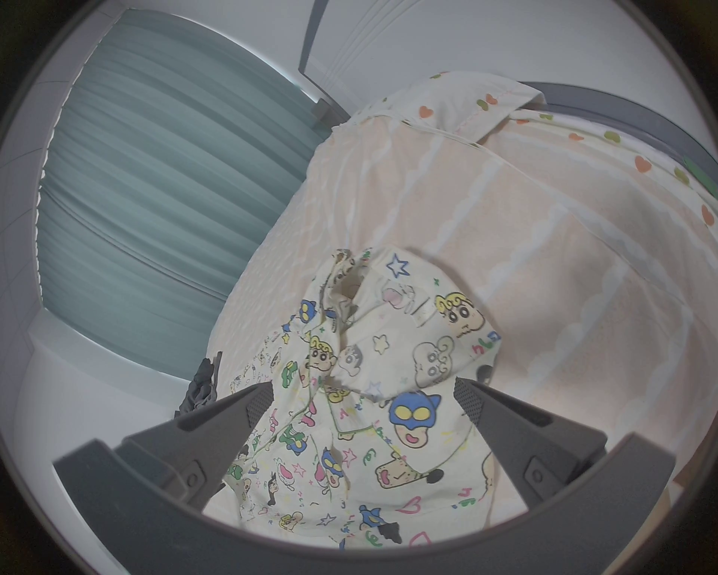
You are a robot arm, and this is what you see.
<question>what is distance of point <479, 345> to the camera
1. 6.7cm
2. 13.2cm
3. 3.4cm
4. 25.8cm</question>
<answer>2</answer>
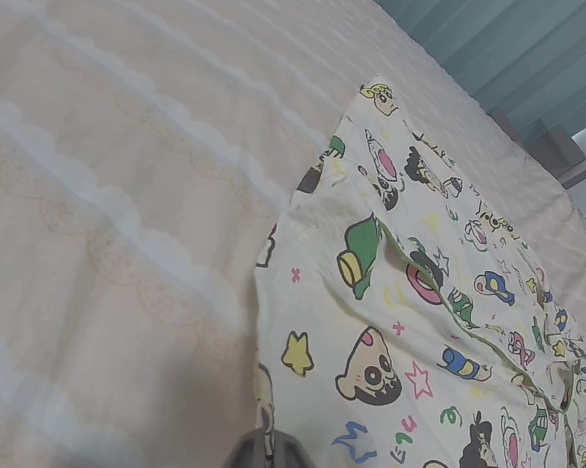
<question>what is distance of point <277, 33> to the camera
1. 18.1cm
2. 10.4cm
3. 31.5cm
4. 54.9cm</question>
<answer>3</answer>
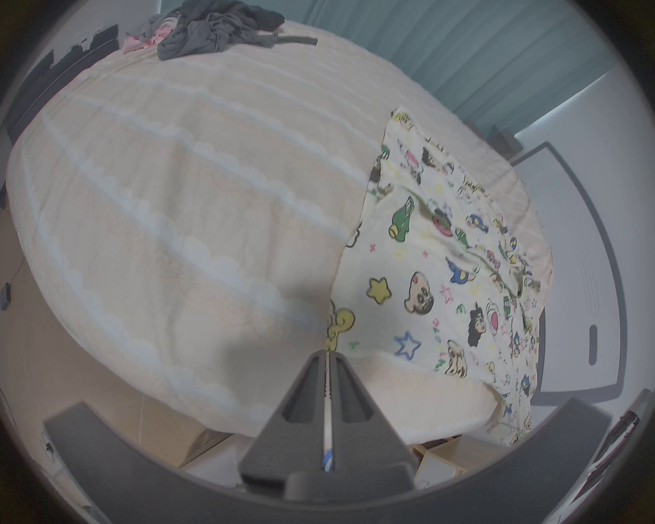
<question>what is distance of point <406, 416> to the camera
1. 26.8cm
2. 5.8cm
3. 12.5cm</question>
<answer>3</answer>
